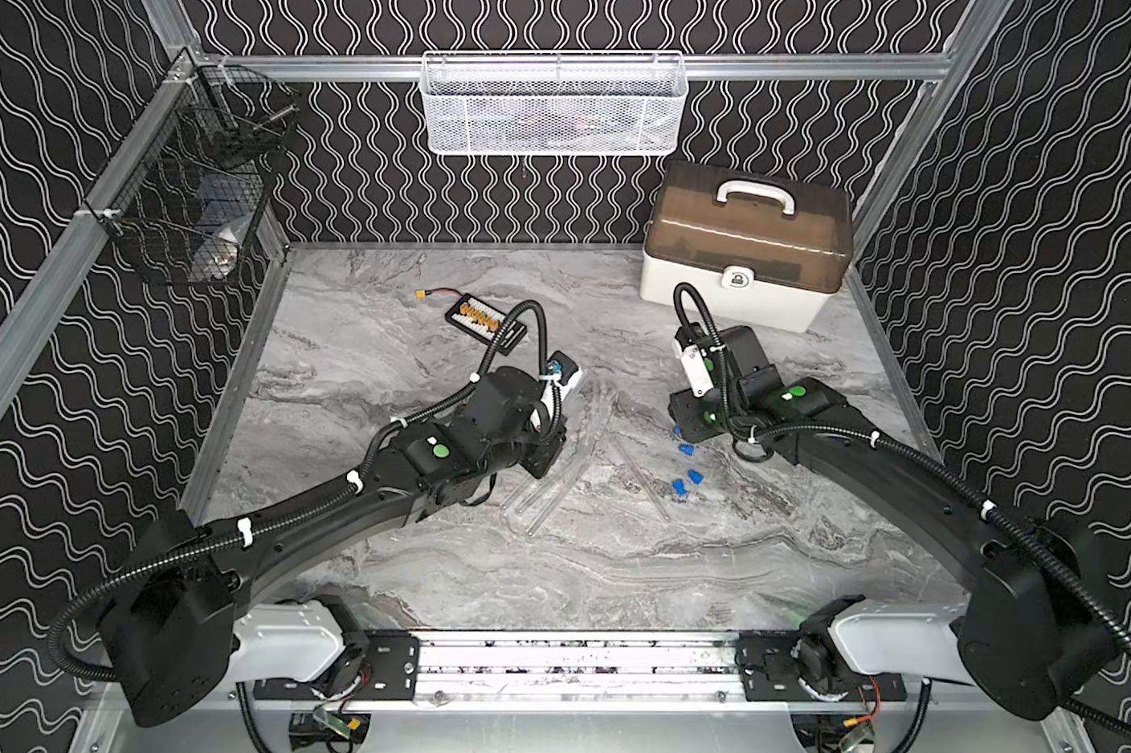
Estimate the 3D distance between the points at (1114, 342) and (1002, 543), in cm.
42.6
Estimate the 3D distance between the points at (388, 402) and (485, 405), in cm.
44.4
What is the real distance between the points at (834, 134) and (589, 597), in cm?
88.2
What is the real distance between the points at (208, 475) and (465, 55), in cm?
80.0
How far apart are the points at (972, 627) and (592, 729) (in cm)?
46.0
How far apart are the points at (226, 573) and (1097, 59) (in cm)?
105.5
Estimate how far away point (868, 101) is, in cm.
101.9
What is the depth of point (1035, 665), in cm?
41.0
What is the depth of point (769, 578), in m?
0.832
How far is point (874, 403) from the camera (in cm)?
100.9
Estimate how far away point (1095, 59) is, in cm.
71.5
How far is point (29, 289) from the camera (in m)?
0.643
